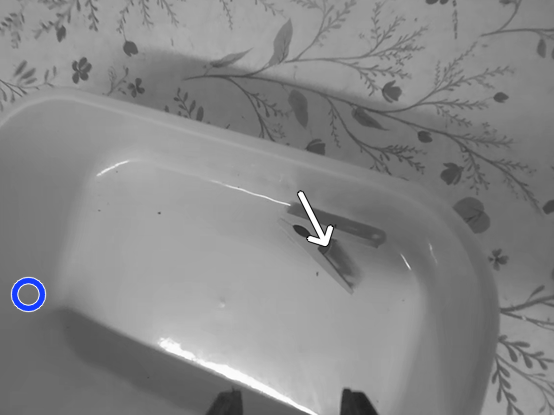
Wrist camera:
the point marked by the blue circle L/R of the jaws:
Left
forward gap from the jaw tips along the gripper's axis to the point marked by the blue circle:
99 millimeters
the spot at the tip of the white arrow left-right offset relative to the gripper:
19 millimeters to the right
